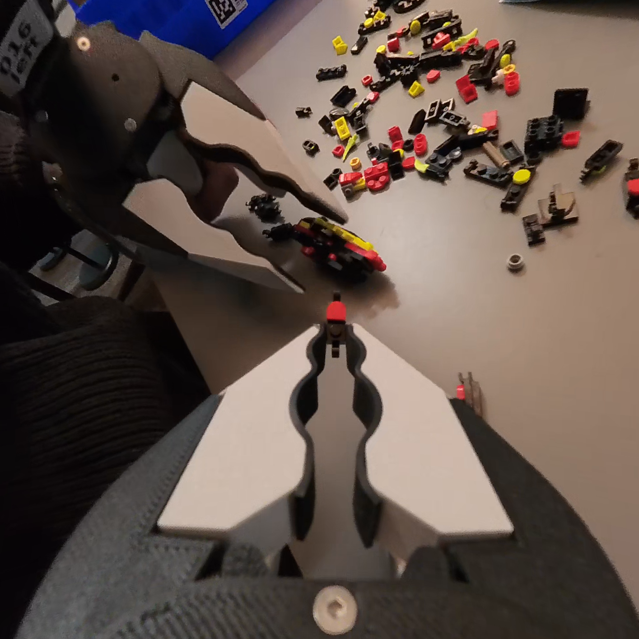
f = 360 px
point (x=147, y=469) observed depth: 73 millimetres
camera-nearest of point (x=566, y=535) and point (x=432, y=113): point (x=566, y=535)
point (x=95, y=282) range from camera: 1836 millimetres
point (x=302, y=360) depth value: 108 millimetres
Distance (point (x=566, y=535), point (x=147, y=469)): 80 millimetres
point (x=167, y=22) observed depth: 436 millimetres
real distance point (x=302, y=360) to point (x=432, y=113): 227 millimetres
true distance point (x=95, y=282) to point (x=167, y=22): 1674 millimetres
